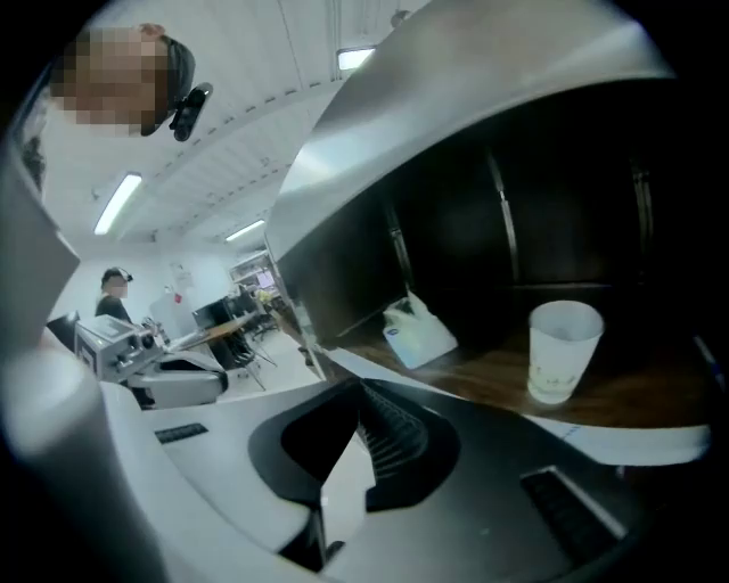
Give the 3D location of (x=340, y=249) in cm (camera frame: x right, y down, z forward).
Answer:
(-6.8, -11.4, 46.2)

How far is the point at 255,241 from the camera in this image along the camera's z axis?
3.697 meters

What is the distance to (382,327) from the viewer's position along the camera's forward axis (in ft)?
1.328

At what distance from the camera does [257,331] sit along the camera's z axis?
3.191 m

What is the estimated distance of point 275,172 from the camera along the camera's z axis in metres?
2.448

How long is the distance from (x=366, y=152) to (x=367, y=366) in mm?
291

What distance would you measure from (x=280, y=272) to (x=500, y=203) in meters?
0.528

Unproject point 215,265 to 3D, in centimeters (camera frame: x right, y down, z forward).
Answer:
(-327.9, -56.6, 307.8)

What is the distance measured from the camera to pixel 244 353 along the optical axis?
2.023 m

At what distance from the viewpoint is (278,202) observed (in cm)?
20.8

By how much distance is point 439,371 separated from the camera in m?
0.210

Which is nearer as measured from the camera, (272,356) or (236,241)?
(272,356)

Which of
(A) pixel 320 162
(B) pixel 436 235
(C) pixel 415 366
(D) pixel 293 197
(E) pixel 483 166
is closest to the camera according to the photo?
(A) pixel 320 162

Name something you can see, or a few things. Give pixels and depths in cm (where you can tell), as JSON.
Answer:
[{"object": "white tissue packet", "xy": [418, 334], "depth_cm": 24.4}, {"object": "white paper cup", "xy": [560, 350]}]

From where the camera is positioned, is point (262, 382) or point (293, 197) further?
point (262, 382)

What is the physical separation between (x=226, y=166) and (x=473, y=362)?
318.2cm

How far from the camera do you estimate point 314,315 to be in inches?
16.01

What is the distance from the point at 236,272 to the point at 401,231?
4.157 meters
